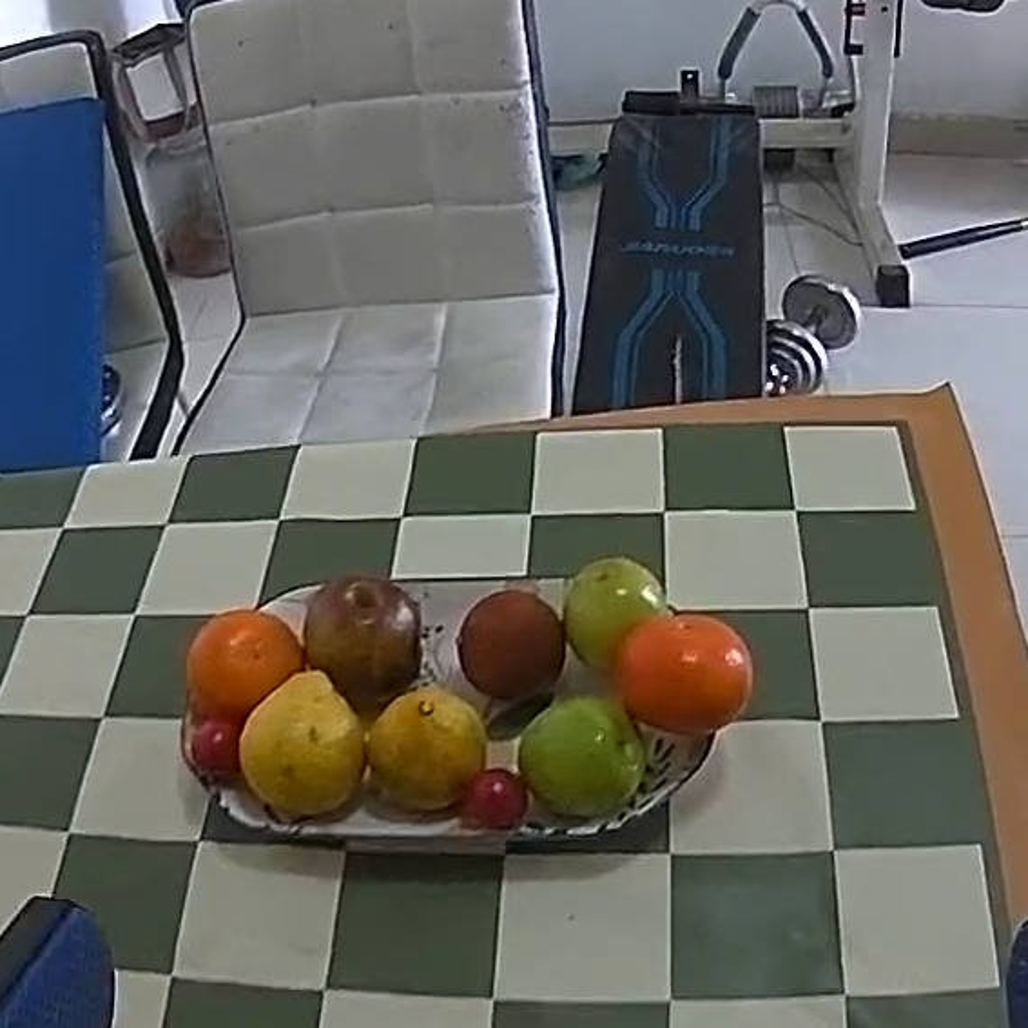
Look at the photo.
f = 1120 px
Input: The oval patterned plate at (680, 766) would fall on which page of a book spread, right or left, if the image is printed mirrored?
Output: left
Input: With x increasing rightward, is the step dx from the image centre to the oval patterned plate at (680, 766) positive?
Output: yes
